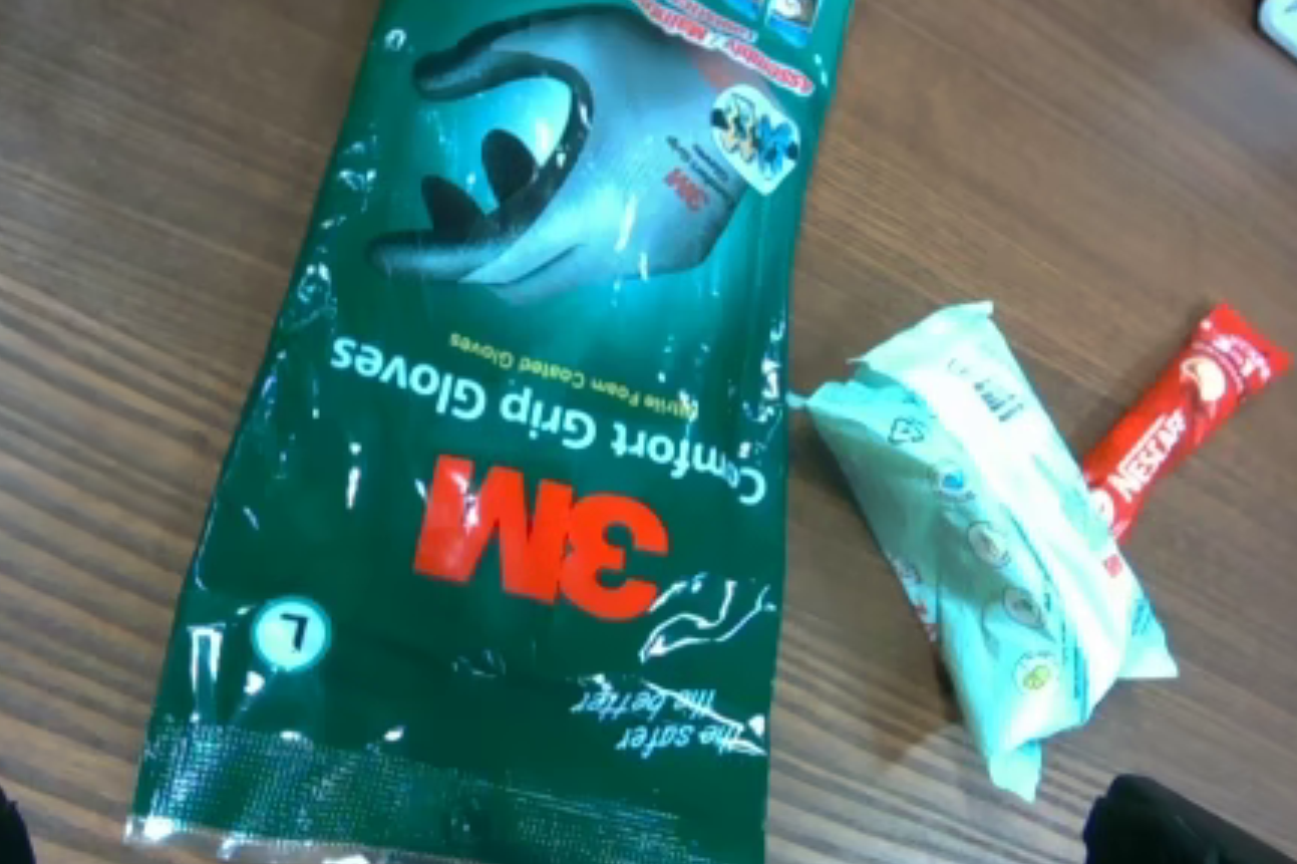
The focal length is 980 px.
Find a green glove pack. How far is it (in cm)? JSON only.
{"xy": [467, 690], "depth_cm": 21.4}
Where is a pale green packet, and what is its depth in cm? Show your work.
Location: (934, 425)
Edge pixels: (889, 341), (1085, 720)
Apparent span = sqrt((1085 - 889)^2 + (720 - 341)^2) = 427 px
True span: about 11.2 cm
Depth = focal length * true span / apparent span = 980 * 11.2 / 427 = 25.7 cm
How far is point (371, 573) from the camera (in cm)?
21.2
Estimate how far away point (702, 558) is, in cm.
23.9
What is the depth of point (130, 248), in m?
0.22
